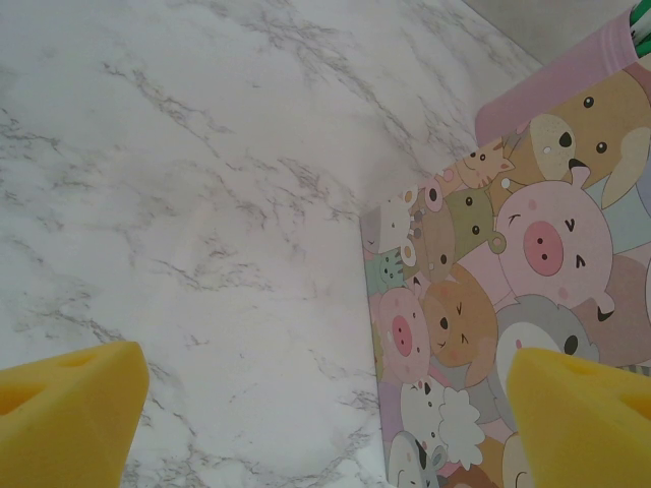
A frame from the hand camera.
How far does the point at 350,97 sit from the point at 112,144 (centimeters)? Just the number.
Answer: 21.0
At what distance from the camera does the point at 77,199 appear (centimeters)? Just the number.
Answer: 24.8
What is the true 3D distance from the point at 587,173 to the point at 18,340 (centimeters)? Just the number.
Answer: 30.0
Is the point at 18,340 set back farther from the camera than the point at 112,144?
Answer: no
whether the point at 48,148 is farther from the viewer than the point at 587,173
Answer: yes
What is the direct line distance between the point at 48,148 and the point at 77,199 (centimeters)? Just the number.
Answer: 3.7
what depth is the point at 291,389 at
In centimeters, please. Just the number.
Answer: 27.9
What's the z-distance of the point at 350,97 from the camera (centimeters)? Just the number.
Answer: 37.1
